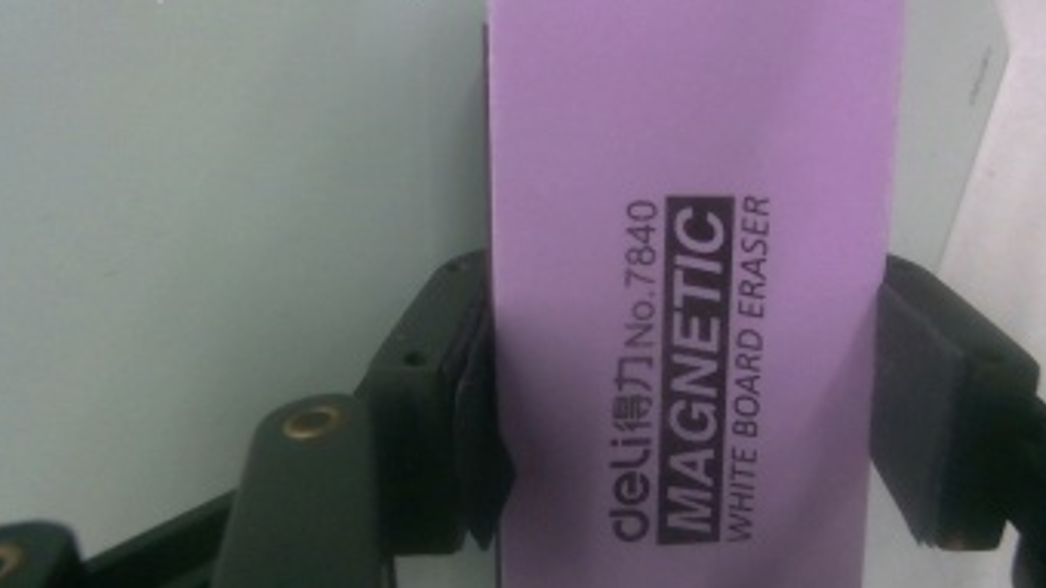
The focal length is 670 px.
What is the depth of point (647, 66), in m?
0.079
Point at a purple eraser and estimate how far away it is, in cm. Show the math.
Position in the image: (696, 41)
Opposite edges: (493, 272), (881, 272)
Size in the image = 881 - 493 = 388 px
True size ≈ 4.9 cm
Depth = focal length * true size / size in the image = 670 * 4.9 / 388 = 8.5 cm
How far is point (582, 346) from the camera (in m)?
0.083
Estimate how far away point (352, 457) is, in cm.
6.2
